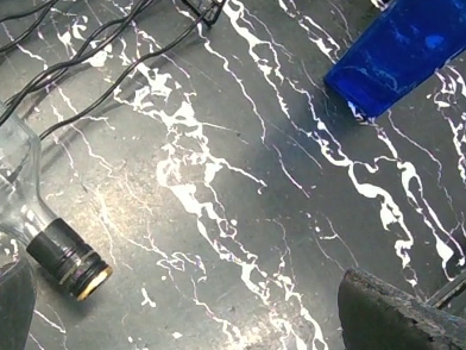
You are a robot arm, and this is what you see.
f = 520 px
> Gust hitting the black cap @ (68, 258) on its centre-facing side: would it move left or right in the photo?
A: left
B: right
A: left
> If this photo were flipped left to right, which half would the black cap @ (68, 258) appear in, right or left?
A: right
B: left
A: right
